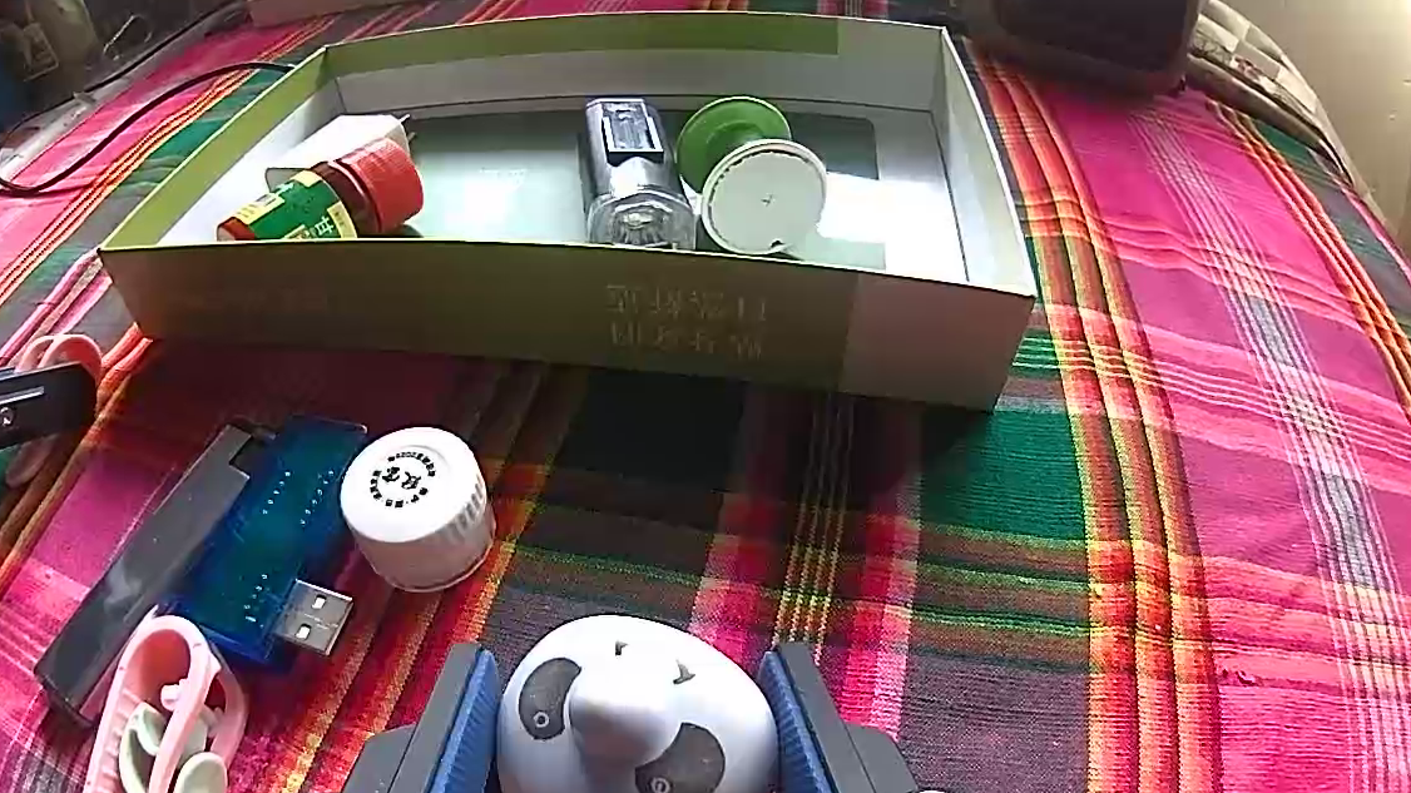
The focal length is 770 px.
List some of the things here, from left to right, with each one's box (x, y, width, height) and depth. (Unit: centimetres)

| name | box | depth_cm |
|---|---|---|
| green cardboard box | [102, 13, 933, 394] | 13.9 |
| blue USB device | [170, 416, 197, 248] | 13.4 |
| white bottle cap | [341, 426, 154, 165] | 13.5 |
| clear plastic bottle | [585, 98, 110, 153] | 18.5 |
| green round cap | [675, 96, 116, 96] | 19.3 |
| white bottle cap | [700, 139, 127, 117] | 18.4 |

